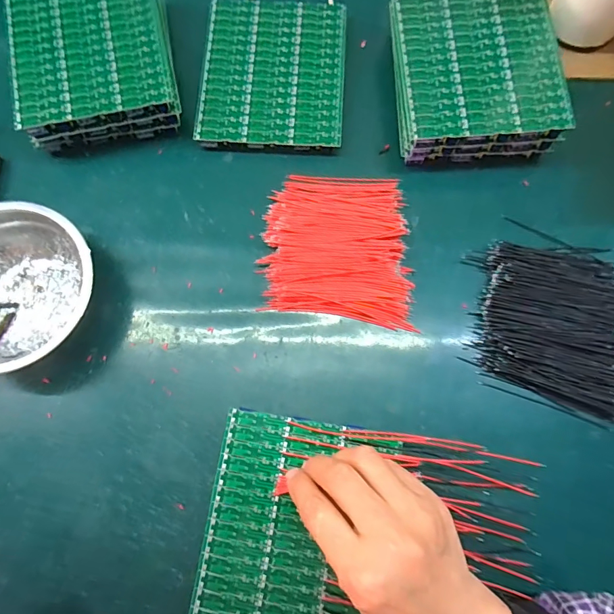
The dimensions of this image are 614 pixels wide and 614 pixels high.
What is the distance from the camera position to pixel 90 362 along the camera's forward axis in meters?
0.31

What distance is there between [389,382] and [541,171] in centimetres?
22.8

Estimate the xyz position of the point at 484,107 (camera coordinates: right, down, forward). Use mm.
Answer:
(139, -155, 335)

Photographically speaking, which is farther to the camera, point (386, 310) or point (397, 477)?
point (386, 310)

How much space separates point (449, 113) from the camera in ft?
1.10

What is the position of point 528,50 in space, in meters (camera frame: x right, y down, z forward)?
(0.178, -0.205, 0.348)

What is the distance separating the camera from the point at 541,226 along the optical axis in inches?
13.81

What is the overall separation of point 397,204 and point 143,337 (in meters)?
0.23

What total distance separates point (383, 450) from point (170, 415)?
16.0 cm

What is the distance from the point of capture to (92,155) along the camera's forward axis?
1.195 feet

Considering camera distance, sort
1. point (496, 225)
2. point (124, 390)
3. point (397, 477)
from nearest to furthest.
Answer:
point (397, 477) < point (124, 390) < point (496, 225)

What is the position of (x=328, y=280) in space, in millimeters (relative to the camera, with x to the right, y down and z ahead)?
(17, -19, 324)

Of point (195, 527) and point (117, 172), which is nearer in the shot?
point (195, 527)

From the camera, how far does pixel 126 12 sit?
35.6 cm

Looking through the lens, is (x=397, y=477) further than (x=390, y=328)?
No

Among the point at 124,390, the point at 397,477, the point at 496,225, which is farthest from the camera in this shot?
the point at 496,225

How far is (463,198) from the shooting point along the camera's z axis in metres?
0.36

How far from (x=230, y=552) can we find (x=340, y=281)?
20.9 cm

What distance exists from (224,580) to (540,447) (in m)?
0.24

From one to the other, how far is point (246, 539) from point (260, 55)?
40.0cm

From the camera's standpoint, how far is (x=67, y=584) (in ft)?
0.87

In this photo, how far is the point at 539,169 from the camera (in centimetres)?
36.6

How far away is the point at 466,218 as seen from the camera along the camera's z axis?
350 mm
